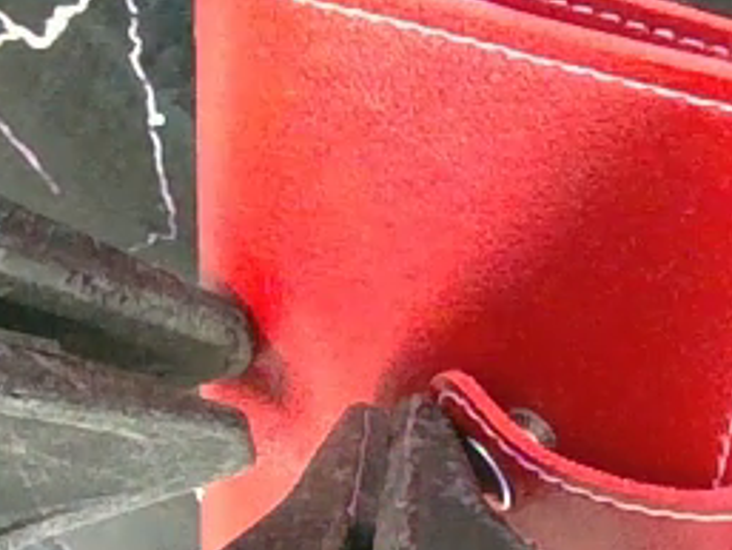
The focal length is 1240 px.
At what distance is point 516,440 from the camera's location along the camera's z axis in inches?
5.16

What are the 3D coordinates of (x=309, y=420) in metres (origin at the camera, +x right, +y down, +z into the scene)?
(-0.007, 0.019, 0.159)

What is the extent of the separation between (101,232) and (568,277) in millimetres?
89

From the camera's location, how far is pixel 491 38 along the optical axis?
0.118 m

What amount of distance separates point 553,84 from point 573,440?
0.132 ft

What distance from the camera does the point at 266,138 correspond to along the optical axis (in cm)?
14.0

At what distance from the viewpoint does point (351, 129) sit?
13.2 cm

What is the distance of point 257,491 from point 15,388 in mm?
48

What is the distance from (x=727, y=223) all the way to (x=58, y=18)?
105 mm

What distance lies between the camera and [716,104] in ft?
0.350

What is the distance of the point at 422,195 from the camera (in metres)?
0.131

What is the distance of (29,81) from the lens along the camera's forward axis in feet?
0.604

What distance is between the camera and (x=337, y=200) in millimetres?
139

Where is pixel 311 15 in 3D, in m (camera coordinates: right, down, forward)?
(-0.005, -0.027, 0.128)

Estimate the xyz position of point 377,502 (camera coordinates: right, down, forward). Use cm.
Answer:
(0.1, 2.0, 10.7)

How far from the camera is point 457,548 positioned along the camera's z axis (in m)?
0.094
